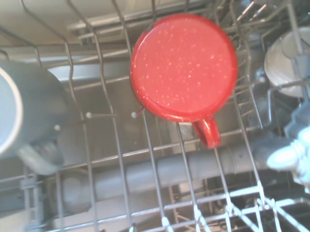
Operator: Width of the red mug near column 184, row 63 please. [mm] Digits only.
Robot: 80
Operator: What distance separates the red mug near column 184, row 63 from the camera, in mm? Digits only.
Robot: 219
